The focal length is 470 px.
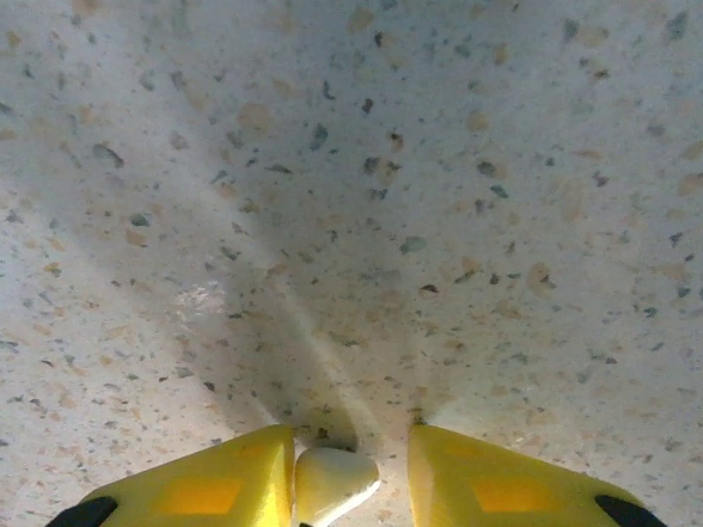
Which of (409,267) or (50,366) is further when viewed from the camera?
(50,366)

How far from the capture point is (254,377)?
0.087m

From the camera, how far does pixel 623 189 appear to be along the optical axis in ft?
0.205

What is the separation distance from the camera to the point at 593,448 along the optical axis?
0.087m

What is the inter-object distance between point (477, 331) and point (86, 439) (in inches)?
3.52

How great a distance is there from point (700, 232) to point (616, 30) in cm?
3.0

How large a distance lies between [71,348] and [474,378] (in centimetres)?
7.6

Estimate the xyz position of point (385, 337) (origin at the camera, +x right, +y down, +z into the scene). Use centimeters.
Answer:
(0.6, 1.3, 7.9)

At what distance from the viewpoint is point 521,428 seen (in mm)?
87

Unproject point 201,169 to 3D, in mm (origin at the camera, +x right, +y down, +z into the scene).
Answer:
(-22, -14, 67)

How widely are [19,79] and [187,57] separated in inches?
0.97

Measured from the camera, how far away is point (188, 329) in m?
0.083

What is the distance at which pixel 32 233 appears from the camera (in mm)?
76

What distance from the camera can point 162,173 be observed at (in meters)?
0.068

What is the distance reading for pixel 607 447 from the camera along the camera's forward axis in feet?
0.284

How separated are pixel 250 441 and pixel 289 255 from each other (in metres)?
0.034

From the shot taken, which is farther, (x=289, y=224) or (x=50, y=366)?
(x=50, y=366)

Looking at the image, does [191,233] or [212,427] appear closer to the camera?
[191,233]

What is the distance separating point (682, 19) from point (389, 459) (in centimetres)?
8.5

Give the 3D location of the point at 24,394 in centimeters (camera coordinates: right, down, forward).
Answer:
(-7.0, 2.8, 9.7)

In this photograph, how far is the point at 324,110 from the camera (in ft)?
0.201
